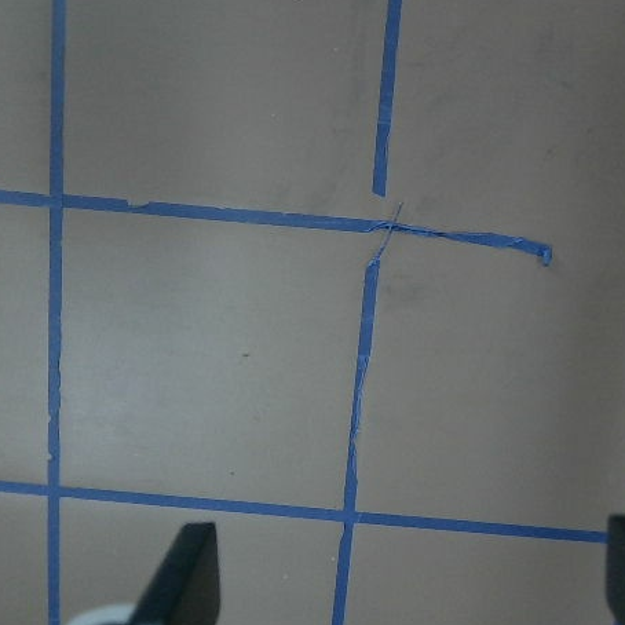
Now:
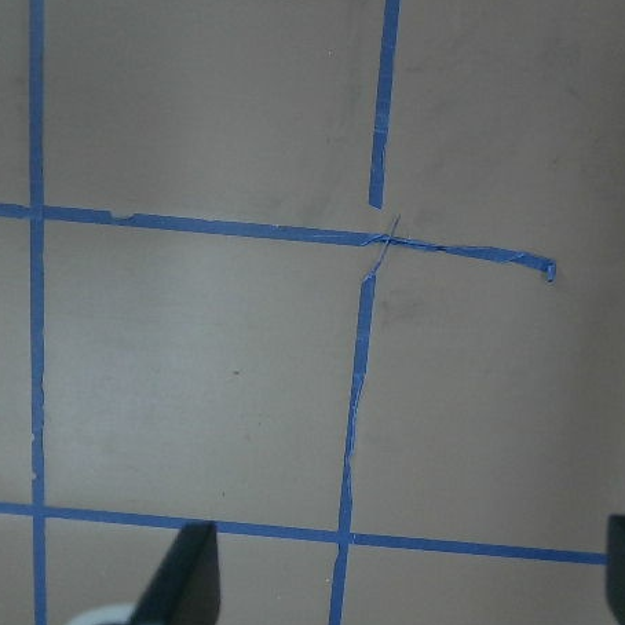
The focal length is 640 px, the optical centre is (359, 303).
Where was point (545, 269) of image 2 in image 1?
[541, 254]
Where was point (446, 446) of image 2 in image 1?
[448, 426]
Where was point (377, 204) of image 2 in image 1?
[381, 192]
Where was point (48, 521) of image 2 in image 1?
[63, 500]
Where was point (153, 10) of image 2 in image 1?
[169, 9]
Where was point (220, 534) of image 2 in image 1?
[228, 519]
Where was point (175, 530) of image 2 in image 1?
[185, 510]
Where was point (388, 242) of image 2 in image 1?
[391, 229]
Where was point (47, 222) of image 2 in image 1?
[66, 210]
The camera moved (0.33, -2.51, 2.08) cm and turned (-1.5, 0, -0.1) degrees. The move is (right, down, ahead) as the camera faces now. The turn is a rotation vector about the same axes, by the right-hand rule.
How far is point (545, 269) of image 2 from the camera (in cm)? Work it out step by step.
Match in image 1: (541, 254)
Lens distortion: small
Corrected for the turn = (541, 254) rotated by (1.5, 0, 0.1) degrees = (542, 237)
Parallax in y = 237 - 269 = -32 px
Pixels from centre = 237 - 303 = -66 px
Depth = (focal length × move down - pixels from centre × move ahead) / parallax = (640 × (-2.51) - (-66) × 2.08) / (-32) = (-1606.4 - (-137.28)) / (-32) = -1469.12 / (-32) = 45.9 cm
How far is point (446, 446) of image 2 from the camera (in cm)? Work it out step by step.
Match in image 1: (448, 426)
Lens distortion: small
Corrected for the turn = (448, 426) rotated by (1.5, 0, 0.1) degrees = (447, 409)
Parallax in y = 409 - 446 = -37 px
Pixels from centre = 409 - 303 = 106 px
Depth = (focal length × move down - pixels from centre × move ahead) / parallax = (640 × (-2.51) - 106 × 2.08) / (-37) = (-1606.4 - 220.48) / (-37) = -1826.88 / (-37) = 49.4 cm
